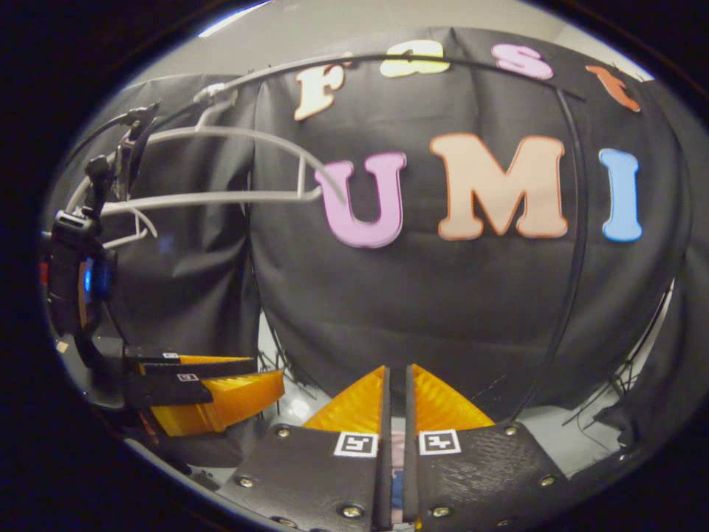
1. Tell me if the surface at (318, 258) is nearer to the camera than 430 millimetres. True or false?
false
2. please estimate depth for the surface at (376, 309)
[millimeters] Leave out the unit.
705
3. depth check: the surface at (484, 343) beyond the surface at (244, 271)? True or false?
false
